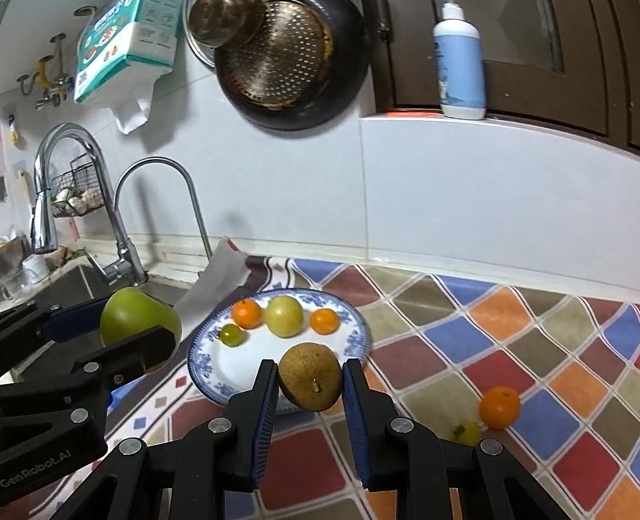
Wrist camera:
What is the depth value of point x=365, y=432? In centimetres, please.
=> Somewhere near 7.1 centimetres.
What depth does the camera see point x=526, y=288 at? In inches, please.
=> 13.2 inches, roughly.
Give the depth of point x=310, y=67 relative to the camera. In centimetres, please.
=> It's 30.9 centimetres away.
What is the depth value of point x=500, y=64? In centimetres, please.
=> Close to 30.0 centimetres.
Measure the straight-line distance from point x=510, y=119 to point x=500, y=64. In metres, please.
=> I get 0.084 metres.
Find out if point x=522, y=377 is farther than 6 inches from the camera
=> yes
